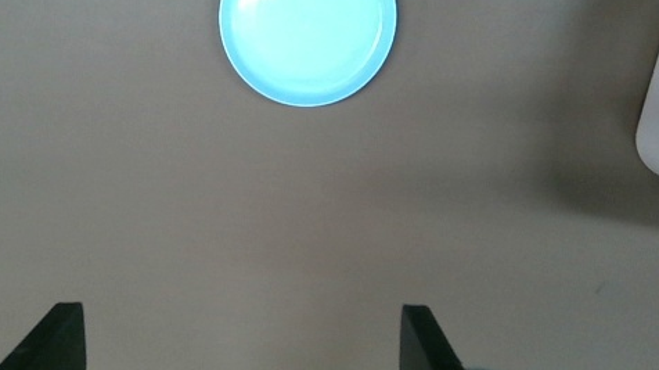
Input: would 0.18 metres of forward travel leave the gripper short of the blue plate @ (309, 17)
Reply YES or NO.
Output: YES
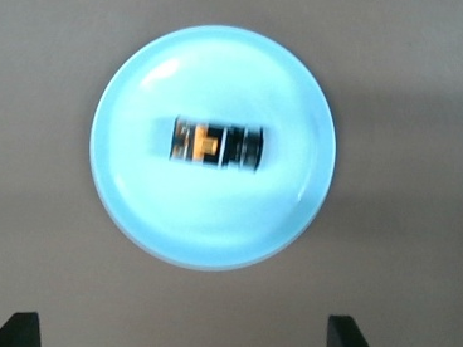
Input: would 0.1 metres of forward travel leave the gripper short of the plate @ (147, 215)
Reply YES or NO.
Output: YES
